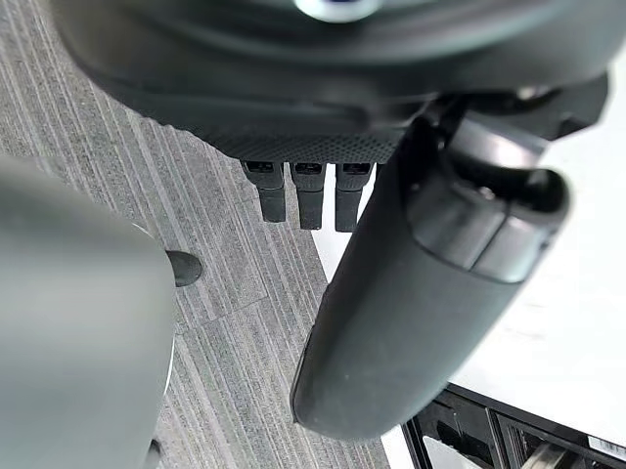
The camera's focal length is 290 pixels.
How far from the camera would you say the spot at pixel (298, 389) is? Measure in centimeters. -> 8.2cm
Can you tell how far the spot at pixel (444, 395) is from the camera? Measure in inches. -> 19.6in
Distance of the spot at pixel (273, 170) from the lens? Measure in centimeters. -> 11.9cm
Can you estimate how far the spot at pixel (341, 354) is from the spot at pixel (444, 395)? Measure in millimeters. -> 525mm
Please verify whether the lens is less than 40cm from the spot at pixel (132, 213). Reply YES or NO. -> NO
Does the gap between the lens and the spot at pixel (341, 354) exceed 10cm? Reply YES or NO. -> NO
